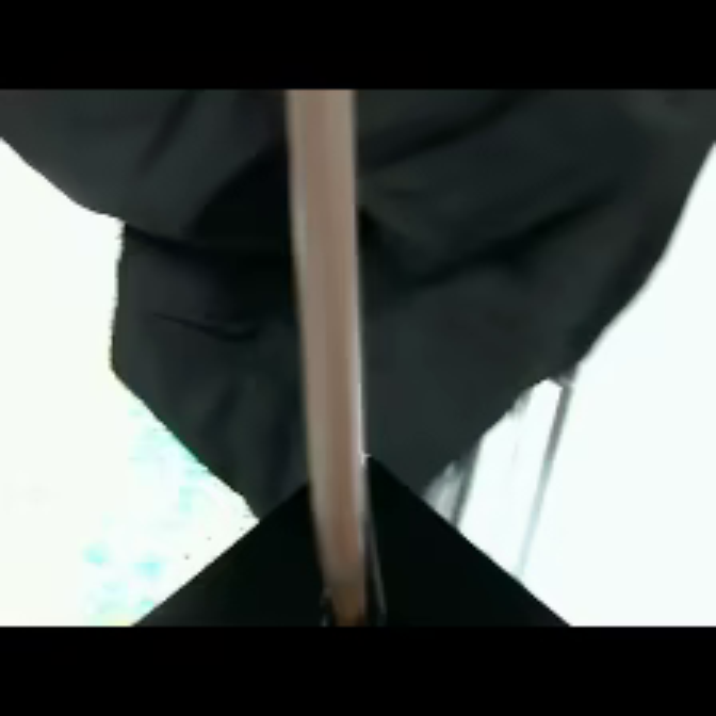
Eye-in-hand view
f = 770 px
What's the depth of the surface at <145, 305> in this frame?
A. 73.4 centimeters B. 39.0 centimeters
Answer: B
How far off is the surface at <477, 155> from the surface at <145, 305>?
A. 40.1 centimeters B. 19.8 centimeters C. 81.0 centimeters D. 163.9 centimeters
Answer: B
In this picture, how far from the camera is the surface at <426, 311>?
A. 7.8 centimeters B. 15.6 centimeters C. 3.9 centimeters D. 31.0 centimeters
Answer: D
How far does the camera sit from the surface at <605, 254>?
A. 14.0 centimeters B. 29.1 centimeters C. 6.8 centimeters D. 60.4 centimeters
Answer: B
